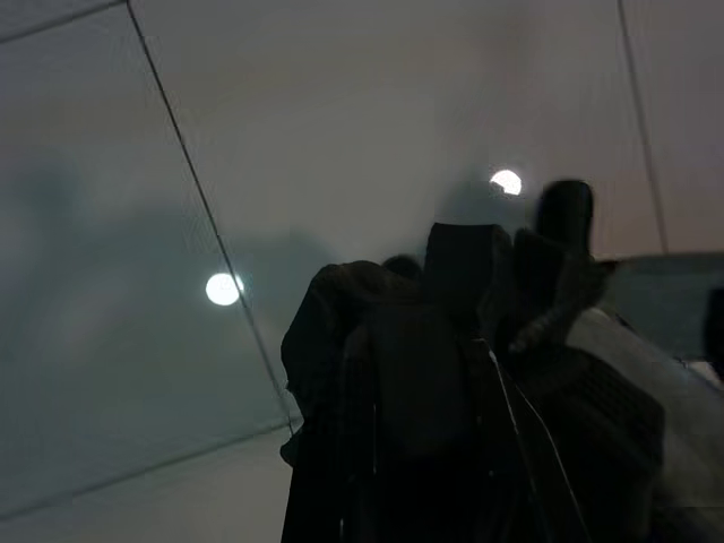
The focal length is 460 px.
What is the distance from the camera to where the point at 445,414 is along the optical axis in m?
0.08

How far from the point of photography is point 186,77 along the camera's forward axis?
1.692ft

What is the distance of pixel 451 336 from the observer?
0.297 feet

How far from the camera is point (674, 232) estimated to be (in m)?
0.59

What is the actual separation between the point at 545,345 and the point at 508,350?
0.01 meters

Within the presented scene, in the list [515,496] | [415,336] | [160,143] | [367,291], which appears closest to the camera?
[515,496]

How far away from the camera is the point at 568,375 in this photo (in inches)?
4.60

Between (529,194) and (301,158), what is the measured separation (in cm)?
28.1

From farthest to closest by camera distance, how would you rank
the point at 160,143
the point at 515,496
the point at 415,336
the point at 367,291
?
the point at 160,143 → the point at 367,291 → the point at 415,336 → the point at 515,496

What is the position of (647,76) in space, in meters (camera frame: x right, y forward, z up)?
(0.341, 0.550, 0.234)

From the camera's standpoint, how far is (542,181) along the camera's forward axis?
1.834 feet

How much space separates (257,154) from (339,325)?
0.46 metres

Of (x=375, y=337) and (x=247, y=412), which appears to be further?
(x=247, y=412)

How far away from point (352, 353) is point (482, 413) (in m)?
0.03

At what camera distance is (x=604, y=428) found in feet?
0.36

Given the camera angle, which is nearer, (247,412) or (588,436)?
(588,436)

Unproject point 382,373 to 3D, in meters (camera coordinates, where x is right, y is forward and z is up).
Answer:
(0.003, 0.082, -0.019)

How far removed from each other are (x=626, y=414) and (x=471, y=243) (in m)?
0.06

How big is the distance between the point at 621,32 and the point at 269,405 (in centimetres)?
62.3

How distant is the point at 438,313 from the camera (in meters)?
0.10

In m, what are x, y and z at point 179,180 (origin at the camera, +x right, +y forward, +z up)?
(-0.219, 0.535, 0.104)

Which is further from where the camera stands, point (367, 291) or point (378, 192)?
point (378, 192)

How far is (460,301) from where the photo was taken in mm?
112
